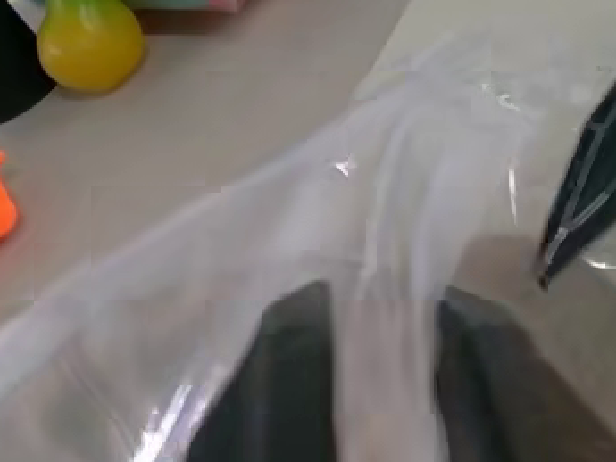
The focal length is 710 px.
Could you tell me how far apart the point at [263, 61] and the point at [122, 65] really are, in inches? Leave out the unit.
3.2
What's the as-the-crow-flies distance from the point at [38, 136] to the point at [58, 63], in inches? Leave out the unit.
1.6
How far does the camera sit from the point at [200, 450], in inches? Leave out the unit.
2.7
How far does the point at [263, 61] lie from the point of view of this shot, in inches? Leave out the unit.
14.6
